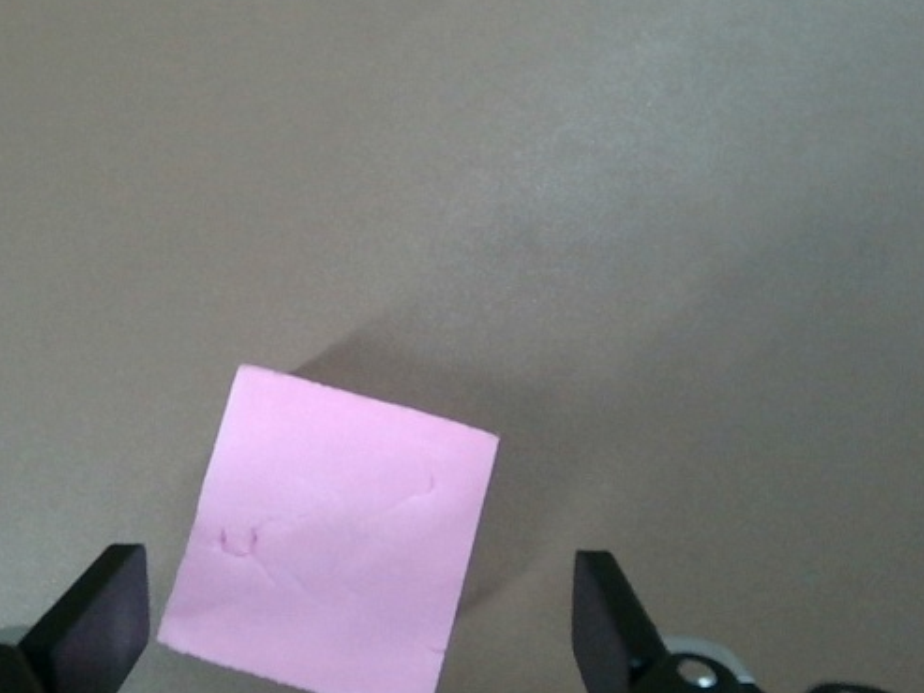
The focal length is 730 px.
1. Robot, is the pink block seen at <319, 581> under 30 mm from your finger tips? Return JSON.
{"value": true}
